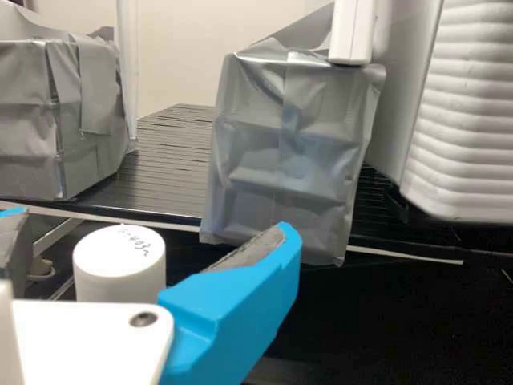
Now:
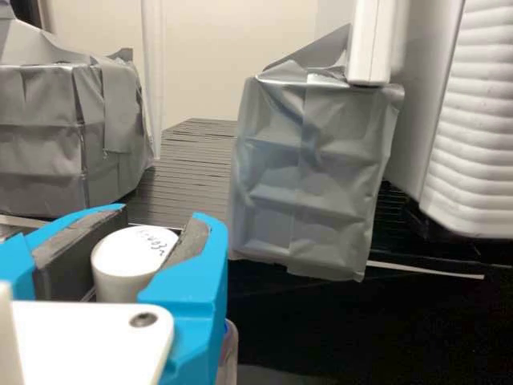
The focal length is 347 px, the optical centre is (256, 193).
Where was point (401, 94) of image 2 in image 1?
[383, 74]
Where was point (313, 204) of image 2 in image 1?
[294, 188]
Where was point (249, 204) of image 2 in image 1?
[229, 187]
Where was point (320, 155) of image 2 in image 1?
[300, 136]
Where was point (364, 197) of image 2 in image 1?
[344, 181]
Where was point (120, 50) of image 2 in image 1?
[100, 29]
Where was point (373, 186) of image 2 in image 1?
[354, 169]
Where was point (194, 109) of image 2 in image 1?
[182, 95]
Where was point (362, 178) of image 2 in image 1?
[343, 161]
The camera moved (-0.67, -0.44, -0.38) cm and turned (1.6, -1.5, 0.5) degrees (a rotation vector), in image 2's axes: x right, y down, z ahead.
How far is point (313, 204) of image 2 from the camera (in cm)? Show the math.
Same point in image 1: (294, 188)
Lens distortion: small
Without the rotation = (294, 188) rotated by (-1.6, 1.5, -0.5) degrees = (303, 197)
Parallax in x = 303 - 313 = -10 px
Pixels from centre = 303 - 256 = 47 px
Depth = (focal length · move right - pixels from centre · move ahead) / parallax = (347 · (-0.67) - 47 · (-0.38)) / (-10) = (-232.49 - (-17.86)) / (-10) = -214.63 / (-10) = 21.5 cm
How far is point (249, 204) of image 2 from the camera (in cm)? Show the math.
Same point in image 1: (229, 187)
Lens distortion: small
Without the rotation = (229, 187) rotated by (-1.6, 1.5, -0.5) degrees = (238, 197)
Parallax in x = 238 - 249 = -11 px
Pixels from centre = 238 - 256 = -18 px
Depth = (focal length · move right - pixels from centre · move ahead) / parallax = (347 · (-0.67) - (-18) · (-0.38)) / (-11) = (-232.49 - 6.84) / (-11) = -239.33 / (-11) = 21.8 cm
